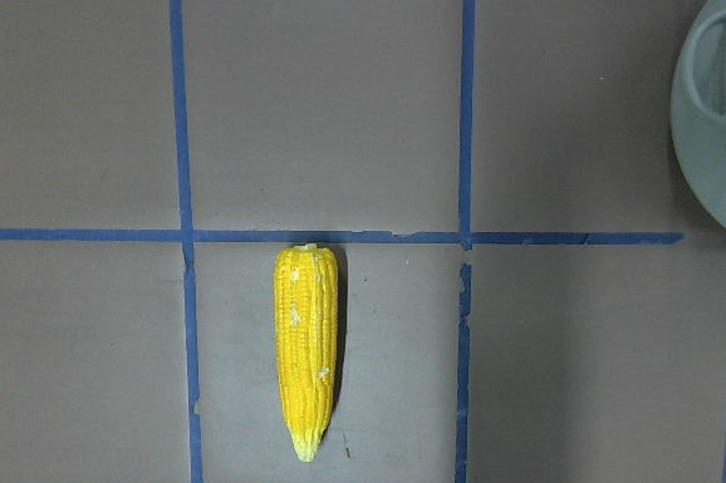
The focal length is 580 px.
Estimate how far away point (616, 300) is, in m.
0.50
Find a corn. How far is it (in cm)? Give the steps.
Pixel: (305, 275)
Edge pixels: (305, 245), (305, 461)
Size in the image = 461 − 245 = 216 px
Physical size ≈ 18.4 cm
Depth = focal length × physical size ÷ size in the image = 580 × 18.4 ÷ 216 = 49.4 cm
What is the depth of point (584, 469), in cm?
52.1
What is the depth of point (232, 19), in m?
0.47
